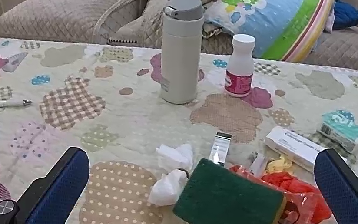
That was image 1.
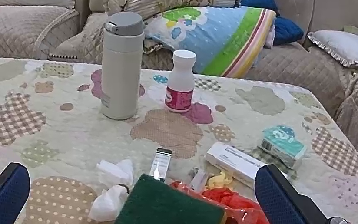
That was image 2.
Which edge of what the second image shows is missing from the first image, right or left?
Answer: right
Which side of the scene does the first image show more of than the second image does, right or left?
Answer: left
